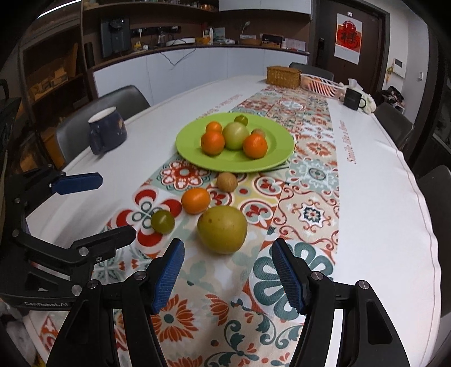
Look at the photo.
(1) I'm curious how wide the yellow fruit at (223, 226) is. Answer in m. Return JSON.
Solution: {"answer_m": 0.046}
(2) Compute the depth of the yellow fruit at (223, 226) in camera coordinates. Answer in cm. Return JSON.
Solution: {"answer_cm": 15.0}
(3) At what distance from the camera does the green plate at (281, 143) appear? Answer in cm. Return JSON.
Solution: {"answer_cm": 29.8}
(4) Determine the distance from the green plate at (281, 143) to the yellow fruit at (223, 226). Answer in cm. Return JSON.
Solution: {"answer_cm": 21.6}
